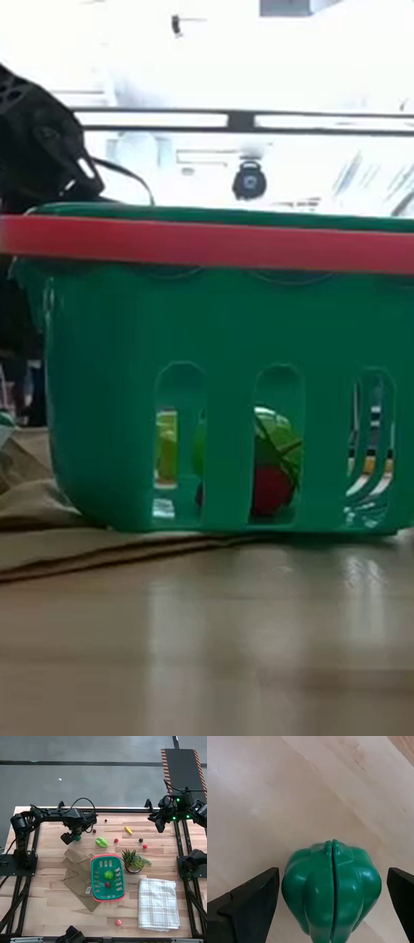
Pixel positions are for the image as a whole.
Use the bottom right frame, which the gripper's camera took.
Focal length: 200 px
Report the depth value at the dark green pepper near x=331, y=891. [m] 0.085 m
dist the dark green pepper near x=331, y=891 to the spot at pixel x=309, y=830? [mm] 50 mm
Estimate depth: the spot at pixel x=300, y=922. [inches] 4.0 in
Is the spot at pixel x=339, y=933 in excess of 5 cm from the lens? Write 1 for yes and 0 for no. 1
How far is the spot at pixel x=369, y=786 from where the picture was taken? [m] 0.119 m
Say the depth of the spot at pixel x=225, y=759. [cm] 12.3 cm
